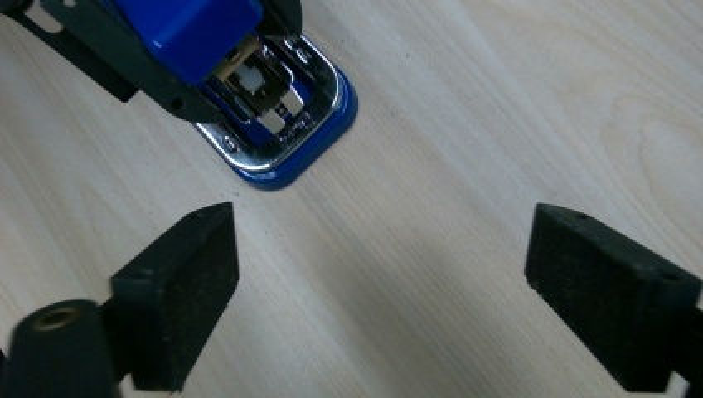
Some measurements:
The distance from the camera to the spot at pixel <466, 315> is 13.4 cm.
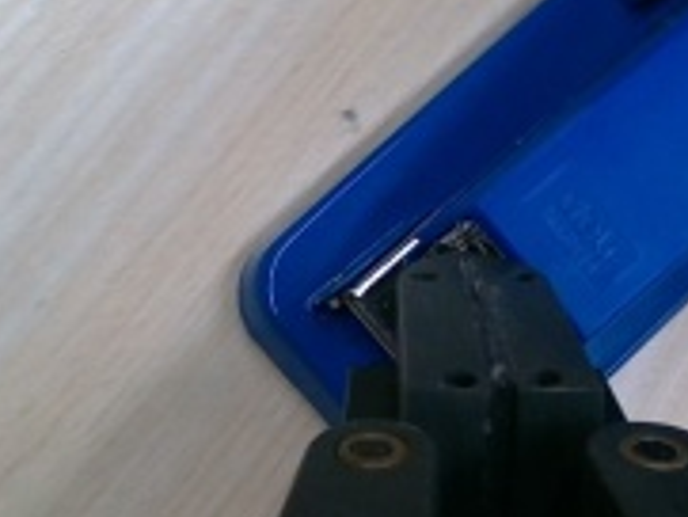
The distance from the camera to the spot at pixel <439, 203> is 12.1 cm.
